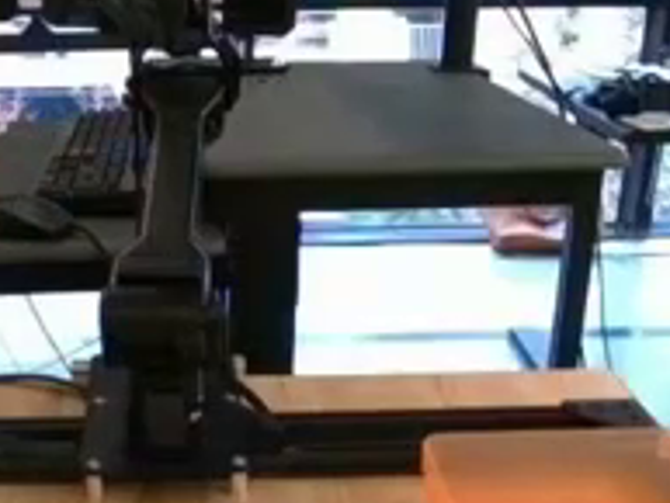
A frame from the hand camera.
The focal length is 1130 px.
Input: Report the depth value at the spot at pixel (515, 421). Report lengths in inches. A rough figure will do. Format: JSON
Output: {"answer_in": 36}
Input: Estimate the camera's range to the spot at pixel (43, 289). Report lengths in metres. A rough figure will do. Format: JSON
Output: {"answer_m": 1.14}
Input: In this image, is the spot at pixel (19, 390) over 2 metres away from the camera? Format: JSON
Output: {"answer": false}
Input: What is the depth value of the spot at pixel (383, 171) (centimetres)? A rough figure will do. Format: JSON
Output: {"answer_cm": 120}
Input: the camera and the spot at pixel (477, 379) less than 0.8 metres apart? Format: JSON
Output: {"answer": false}
